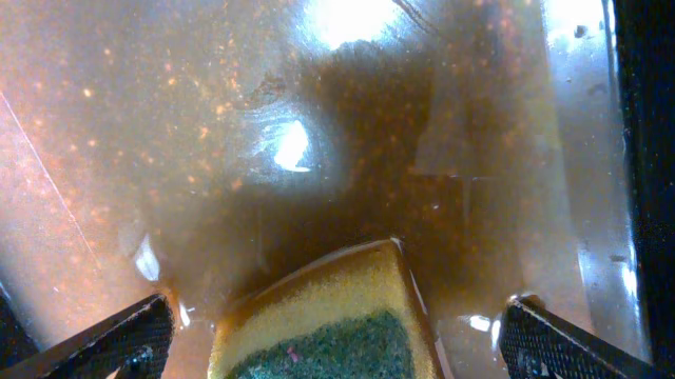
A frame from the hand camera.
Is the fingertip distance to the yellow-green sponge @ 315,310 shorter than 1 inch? Yes.
